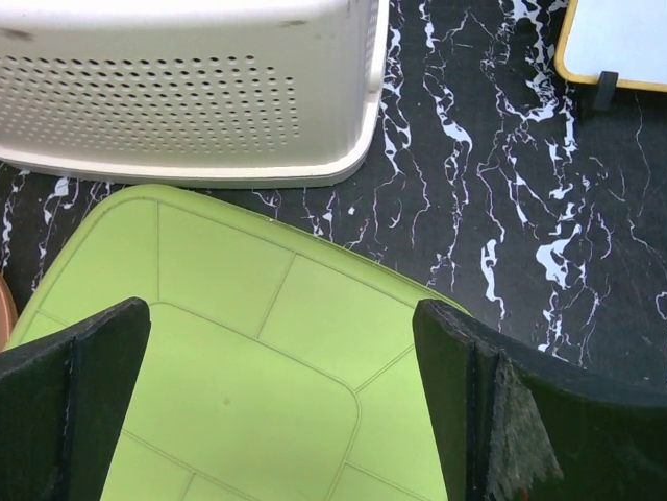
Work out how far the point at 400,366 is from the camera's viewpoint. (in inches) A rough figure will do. 11 inches
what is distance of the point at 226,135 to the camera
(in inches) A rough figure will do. 13 inches
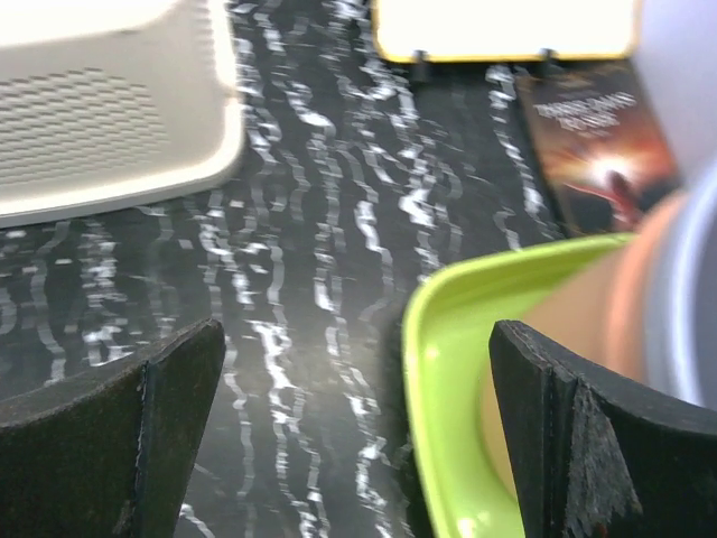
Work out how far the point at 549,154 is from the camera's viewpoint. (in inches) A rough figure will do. 20 inches
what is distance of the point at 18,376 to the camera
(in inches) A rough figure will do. 16 inches
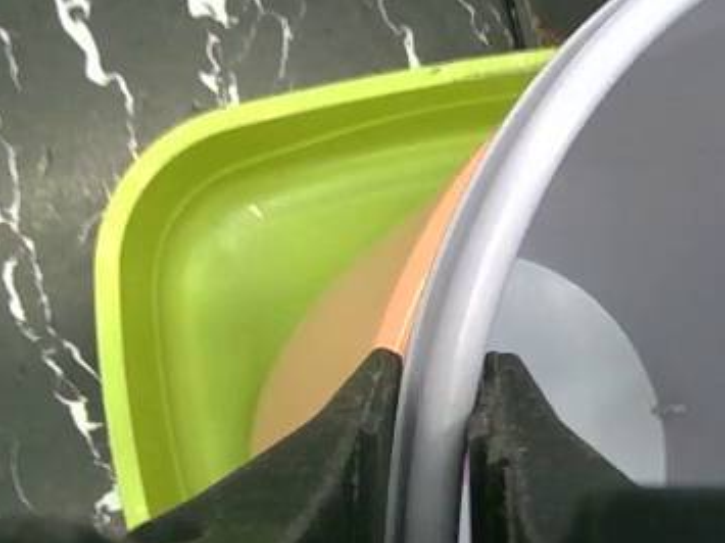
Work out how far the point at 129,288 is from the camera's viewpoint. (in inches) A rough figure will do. 13 inches
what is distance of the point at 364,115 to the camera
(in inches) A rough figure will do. 14 inches
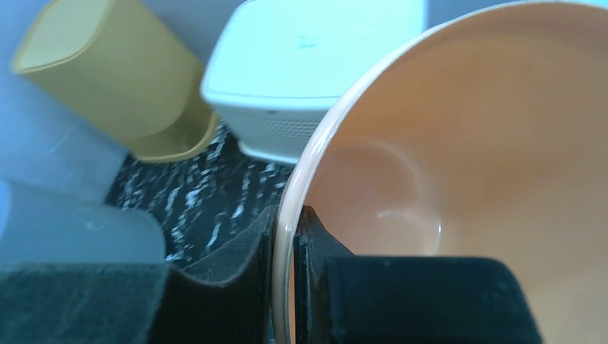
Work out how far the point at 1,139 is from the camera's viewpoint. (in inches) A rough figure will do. 24 inches
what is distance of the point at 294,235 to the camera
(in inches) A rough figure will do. 4 inches
